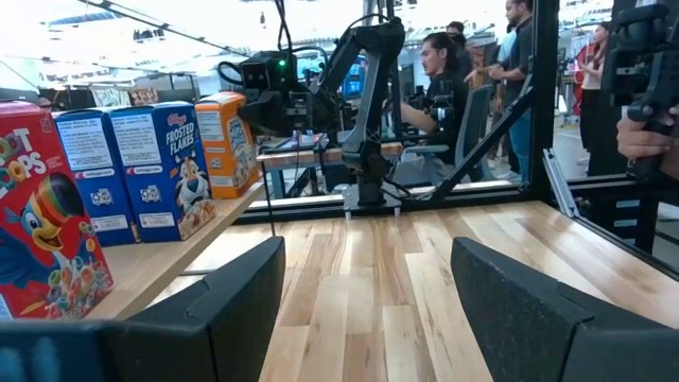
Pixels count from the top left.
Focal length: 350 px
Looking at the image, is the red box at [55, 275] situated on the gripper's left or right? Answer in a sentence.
To line up with the red box at [55, 275], the gripper must shift left.
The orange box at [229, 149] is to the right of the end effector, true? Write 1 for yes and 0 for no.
0
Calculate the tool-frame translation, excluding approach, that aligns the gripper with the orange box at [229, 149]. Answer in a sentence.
It's 15.0 centimeters left and 3.8 centimeters down in the gripper's frame.
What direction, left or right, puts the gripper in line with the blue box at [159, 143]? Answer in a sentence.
To bring the tool in line with the blue box at [159, 143], nudge it left.
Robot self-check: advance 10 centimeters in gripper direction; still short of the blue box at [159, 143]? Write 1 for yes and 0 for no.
1
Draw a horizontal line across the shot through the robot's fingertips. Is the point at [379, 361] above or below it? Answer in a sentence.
The point at [379, 361] appears below the robot's fingertips in the shot.
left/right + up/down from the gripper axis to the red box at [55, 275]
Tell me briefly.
It's 17.2 centimeters left and 5.3 centimeters down.
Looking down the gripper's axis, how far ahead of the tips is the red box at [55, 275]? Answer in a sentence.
The red box at [55, 275] lies ahead of the gripper tips, along the gripper axis, by 6.8 centimeters.
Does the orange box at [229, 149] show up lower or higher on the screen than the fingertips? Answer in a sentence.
In the image, the orange box at [229, 149] appears higher than the fingertips.
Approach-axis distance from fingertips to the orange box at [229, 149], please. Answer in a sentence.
Projected onto the approach axis, the distance from the fingertips to the orange box at [229, 149] comes to 32.2 centimeters.
